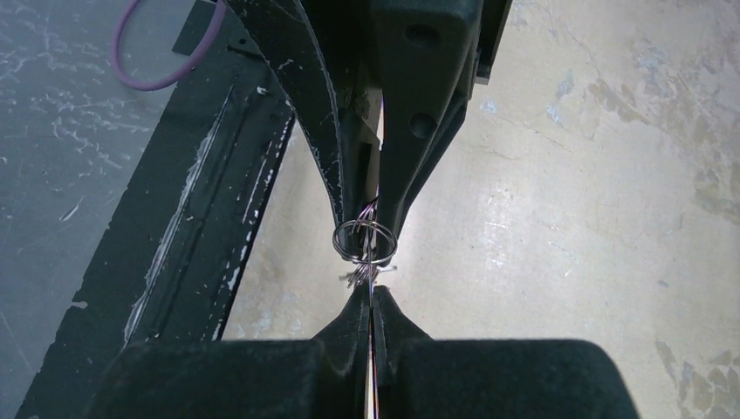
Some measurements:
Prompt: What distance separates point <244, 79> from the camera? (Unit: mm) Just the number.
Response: 358

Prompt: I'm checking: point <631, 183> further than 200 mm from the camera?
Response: Yes.

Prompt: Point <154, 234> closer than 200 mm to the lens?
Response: No.

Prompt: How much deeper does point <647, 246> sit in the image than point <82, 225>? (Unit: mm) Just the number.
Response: 58

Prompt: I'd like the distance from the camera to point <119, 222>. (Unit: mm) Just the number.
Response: 304

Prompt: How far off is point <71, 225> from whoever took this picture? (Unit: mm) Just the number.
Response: 299

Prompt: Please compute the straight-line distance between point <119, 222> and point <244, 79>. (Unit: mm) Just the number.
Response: 166

